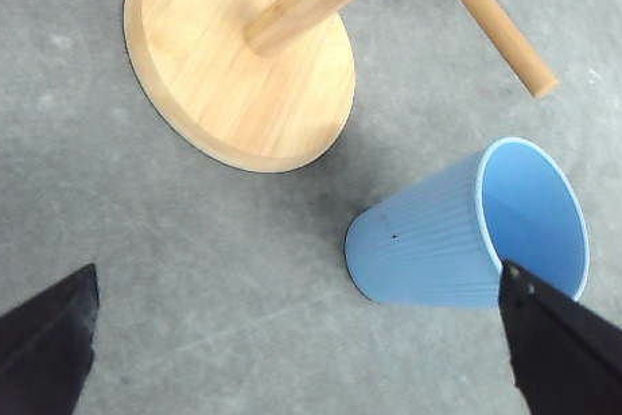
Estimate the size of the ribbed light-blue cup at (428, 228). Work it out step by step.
True size ≈ 12.6 cm
Opposite edges: (346, 236), (582, 214)
Apparent size = √((582 - 346)² + (236 - 214)²) = 237 px
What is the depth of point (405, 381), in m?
0.354
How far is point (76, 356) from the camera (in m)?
0.111
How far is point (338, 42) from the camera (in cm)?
39.8
